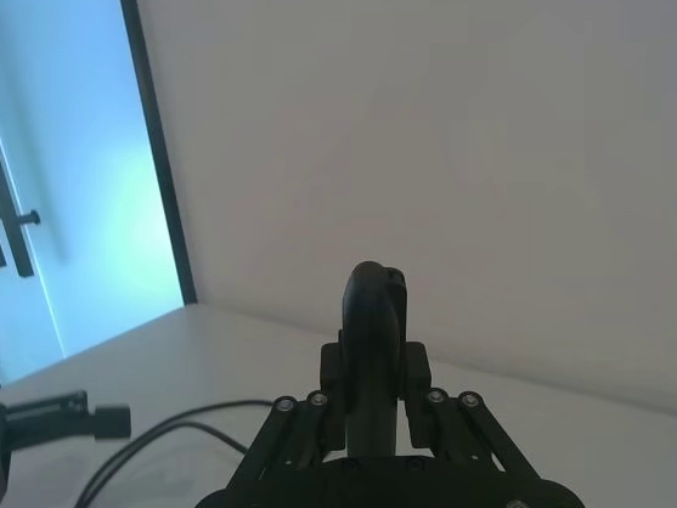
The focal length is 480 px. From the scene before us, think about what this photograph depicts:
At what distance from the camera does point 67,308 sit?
4.191 feet

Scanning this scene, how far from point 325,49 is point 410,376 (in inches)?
20.17

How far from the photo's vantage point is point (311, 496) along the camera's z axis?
0.345ft

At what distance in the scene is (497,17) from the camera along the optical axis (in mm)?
464

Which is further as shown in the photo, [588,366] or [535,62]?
[588,366]

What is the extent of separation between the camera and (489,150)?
0.510 metres

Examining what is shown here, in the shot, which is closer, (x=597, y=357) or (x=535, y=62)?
(x=535, y=62)

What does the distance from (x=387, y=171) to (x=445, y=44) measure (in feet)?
0.520

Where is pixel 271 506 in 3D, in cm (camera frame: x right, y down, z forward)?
(-1.4, 5.5, 10.3)

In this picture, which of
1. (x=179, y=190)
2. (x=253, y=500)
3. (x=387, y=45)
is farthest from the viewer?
(x=179, y=190)

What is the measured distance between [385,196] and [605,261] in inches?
10.22

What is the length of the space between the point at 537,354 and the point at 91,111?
2.987 ft

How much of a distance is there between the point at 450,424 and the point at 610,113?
410 millimetres

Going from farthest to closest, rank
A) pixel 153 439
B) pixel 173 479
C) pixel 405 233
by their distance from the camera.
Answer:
pixel 405 233
pixel 153 439
pixel 173 479

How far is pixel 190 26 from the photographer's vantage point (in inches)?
26.94

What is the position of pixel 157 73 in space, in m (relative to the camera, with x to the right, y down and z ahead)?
(-0.282, -0.282, 0.751)

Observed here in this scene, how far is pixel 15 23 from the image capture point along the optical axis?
999 millimetres

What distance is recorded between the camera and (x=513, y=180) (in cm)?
50.6

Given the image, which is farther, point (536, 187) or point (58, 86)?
point (58, 86)

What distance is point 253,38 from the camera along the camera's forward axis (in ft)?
2.074

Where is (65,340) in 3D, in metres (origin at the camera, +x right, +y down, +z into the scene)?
(-0.768, 0.245, 1.356)

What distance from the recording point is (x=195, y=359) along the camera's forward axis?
1.983ft

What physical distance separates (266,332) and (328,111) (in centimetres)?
30.3
